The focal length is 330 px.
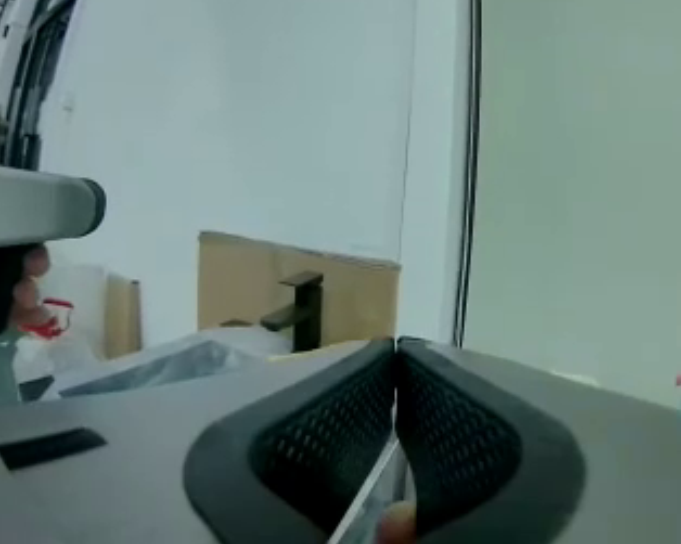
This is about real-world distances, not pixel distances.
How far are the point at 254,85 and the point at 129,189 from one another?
70.0cm

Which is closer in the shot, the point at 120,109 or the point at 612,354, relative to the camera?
the point at 612,354

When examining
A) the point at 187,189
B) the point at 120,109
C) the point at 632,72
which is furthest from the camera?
the point at 120,109

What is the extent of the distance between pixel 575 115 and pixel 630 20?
13.50 inches

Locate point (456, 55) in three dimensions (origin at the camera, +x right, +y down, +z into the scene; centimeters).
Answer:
(23.7, -44.9, 55.2)

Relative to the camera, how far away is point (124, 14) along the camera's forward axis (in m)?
1.19

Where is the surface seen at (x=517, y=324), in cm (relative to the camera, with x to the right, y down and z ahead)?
(44.2, 15.3, 78.5)

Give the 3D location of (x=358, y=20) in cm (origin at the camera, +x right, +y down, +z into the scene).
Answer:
(2.5, -61.7, 65.5)

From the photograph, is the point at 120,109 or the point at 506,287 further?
the point at 120,109

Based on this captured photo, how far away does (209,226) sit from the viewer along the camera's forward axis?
3.161ft

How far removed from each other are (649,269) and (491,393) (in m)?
0.89

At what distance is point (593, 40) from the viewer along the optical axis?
542 mm

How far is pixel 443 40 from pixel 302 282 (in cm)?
58.1

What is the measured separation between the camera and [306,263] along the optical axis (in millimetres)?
779

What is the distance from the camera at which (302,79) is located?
0.75 m

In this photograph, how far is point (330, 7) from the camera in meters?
0.69

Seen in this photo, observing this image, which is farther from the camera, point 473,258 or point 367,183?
point 473,258

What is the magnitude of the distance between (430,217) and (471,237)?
0.23 metres

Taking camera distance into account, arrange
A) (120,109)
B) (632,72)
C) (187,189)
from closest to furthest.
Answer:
(632,72) → (187,189) → (120,109)

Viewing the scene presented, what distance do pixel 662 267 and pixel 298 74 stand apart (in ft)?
3.53

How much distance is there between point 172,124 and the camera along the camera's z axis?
101.4cm

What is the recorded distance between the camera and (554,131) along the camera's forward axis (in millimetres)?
650

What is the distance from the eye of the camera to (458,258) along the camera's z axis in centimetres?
79.6
